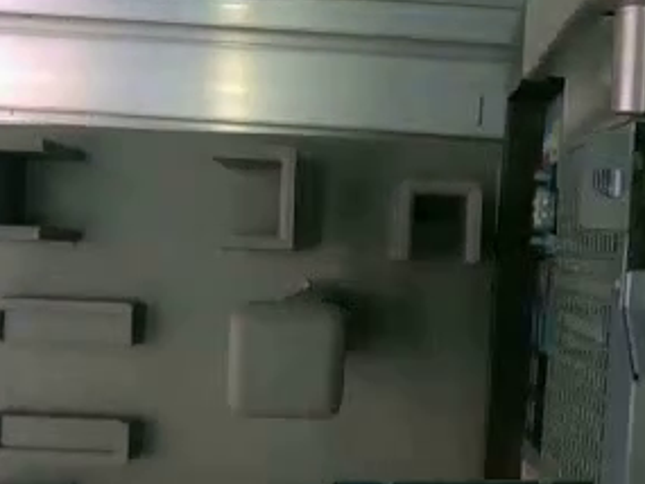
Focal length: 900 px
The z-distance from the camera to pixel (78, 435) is 14.5 inches.
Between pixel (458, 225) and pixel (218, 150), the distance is 3.7 inches.
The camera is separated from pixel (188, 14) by 15.0 inches.
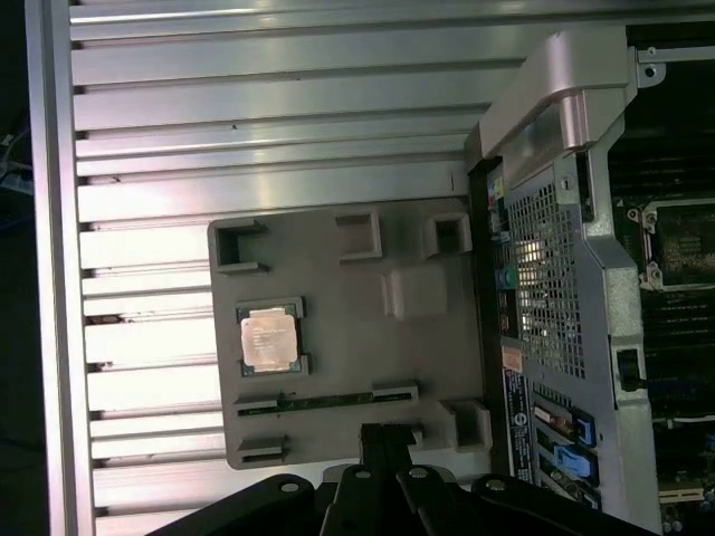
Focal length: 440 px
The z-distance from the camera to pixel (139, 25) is 15.0 inches.
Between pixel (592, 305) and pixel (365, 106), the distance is 10.0 inches.
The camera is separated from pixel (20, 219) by 45.6 inches.
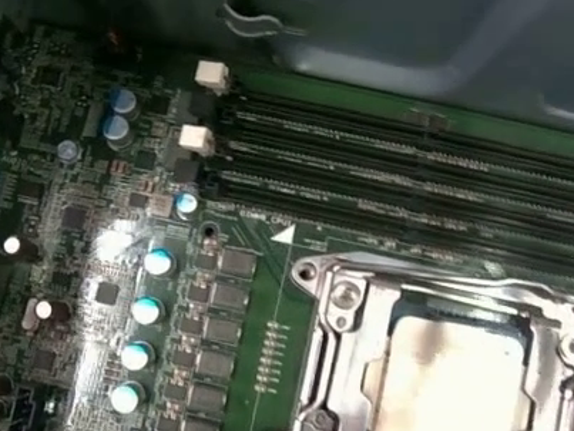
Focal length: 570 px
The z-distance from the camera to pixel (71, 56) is 7.3 inches.
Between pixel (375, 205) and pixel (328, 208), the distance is 0.6 inches.
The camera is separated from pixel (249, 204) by 7.0 inches.
